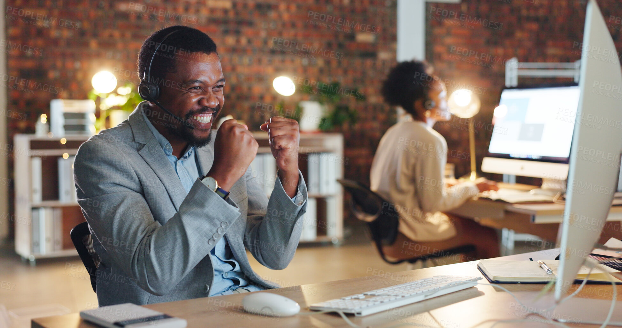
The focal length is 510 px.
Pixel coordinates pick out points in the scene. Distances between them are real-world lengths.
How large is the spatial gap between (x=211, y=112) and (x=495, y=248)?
6.20 feet

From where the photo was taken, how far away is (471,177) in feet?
9.64

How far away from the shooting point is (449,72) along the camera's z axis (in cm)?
518

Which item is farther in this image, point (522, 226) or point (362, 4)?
point (362, 4)

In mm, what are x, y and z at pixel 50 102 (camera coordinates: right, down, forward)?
(-2217, -528, 4363)

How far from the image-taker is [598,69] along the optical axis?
69 centimetres

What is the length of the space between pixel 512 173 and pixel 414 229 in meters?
0.60

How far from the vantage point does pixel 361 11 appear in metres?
5.09

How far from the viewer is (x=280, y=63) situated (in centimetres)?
493

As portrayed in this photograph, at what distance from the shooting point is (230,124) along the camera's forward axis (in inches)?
46.2

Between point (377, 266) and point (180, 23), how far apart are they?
2.77 m

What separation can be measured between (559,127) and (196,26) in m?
3.40

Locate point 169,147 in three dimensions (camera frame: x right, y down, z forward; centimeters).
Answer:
(-37, -4, 136)

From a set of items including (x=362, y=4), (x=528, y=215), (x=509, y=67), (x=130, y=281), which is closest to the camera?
(x=130, y=281)

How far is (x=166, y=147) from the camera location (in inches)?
53.4

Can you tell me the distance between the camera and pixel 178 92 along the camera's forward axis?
1.33 meters

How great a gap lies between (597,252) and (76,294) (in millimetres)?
2778

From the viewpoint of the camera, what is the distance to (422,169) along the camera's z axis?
8.06 ft

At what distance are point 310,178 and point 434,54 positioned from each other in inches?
76.5

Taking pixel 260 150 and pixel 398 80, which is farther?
pixel 260 150

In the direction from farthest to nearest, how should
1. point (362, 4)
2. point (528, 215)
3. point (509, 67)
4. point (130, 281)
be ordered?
point (362, 4) > point (509, 67) > point (528, 215) > point (130, 281)

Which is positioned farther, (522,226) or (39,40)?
(39,40)

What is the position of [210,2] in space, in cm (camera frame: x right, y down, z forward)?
(-92, -148, 471)
